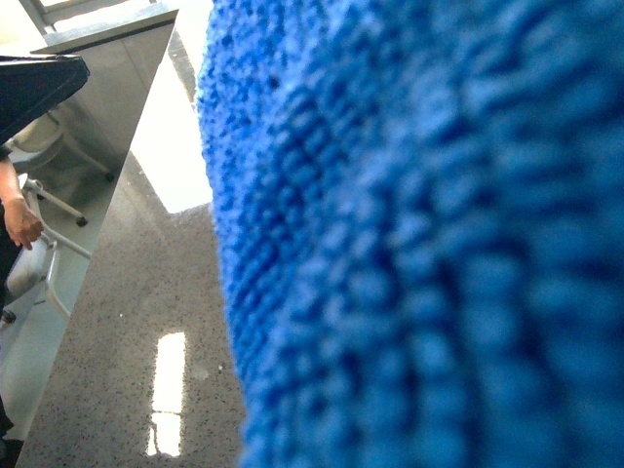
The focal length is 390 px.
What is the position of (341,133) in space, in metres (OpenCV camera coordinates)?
(0.005, -0.017, 0.064)

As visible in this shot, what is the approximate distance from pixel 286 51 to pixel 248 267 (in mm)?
42

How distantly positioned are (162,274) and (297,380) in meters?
0.45

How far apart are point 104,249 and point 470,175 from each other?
581mm

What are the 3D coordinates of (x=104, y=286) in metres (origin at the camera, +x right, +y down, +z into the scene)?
(-0.258, 0.059, 0.480)

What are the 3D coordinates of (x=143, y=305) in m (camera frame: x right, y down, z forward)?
(-0.191, 0.076, 0.438)

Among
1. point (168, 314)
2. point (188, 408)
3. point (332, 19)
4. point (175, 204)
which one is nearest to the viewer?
point (332, 19)

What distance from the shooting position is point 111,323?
0.43 m

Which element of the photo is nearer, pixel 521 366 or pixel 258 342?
pixel 521 366

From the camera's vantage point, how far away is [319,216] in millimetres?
65

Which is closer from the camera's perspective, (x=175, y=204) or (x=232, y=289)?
(x=232, y=289)

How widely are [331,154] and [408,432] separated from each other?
0.04 m

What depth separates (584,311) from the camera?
0.141 feet

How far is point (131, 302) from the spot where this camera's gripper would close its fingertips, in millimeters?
411

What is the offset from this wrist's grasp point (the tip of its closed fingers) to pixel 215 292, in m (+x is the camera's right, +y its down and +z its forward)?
(-0.114, 0.037, 0.327)

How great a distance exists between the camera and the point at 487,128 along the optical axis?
0.05 meters

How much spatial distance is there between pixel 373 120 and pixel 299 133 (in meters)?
0.01

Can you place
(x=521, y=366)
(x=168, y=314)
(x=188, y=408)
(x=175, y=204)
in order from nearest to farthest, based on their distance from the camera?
1. (x=521, y=366)
2. (x=188, y=408)
3. (x=168, y=314)
4. (x=175, y=204)

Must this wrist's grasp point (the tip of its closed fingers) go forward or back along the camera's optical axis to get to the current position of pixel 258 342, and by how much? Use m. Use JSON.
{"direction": "back", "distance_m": 0.029}

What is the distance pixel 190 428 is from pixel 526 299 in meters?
0.34

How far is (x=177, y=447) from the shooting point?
31.1cm

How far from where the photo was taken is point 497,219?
48 millimetres

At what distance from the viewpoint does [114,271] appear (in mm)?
497

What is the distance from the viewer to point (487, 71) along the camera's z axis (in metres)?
0.05

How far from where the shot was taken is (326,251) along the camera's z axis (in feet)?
0.20

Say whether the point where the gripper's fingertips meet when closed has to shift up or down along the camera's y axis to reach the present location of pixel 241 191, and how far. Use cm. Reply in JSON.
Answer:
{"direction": "up", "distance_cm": 3.2}
